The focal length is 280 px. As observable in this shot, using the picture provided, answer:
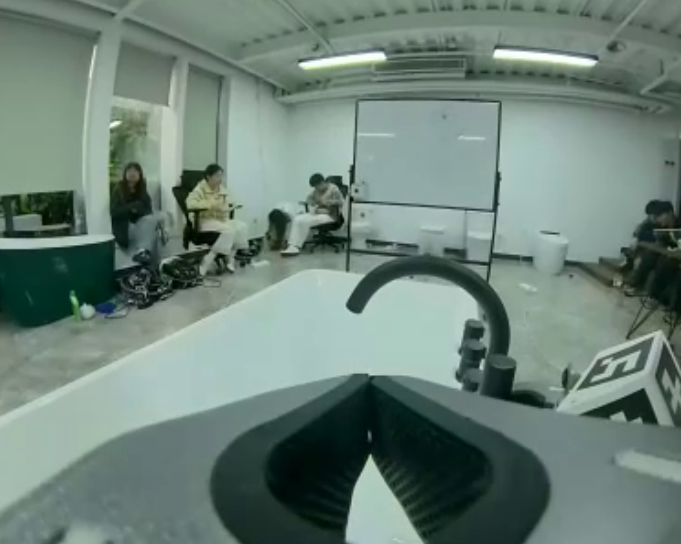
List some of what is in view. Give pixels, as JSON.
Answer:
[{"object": "green tub", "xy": [33, 272]}]

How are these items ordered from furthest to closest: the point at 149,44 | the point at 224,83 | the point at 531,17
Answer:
the point at 224,83 → the point at 149,44 → the point at 531,17

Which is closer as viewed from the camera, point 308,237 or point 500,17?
point 500,17

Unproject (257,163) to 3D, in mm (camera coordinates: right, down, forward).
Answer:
(-1333, -1677, 4088)

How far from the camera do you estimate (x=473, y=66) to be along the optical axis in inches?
116.76

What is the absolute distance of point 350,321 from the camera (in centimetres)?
120.0

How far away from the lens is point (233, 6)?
2.037m

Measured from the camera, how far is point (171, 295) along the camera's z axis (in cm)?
225.9

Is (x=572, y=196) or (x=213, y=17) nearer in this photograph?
(x=213, y=17)

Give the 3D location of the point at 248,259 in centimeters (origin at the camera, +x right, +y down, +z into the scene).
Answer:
(-112.3, -14.5, 330.4)

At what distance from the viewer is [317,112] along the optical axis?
419.7 centimetres

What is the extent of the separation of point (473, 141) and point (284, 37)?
8.747 feet

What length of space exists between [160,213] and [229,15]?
2395 millimetres

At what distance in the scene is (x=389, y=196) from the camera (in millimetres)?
2184

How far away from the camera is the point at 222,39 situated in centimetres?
268.9

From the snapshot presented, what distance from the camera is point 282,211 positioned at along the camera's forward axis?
3.821 m

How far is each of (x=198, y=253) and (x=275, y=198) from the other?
1.844 metres

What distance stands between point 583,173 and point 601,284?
5.218ft
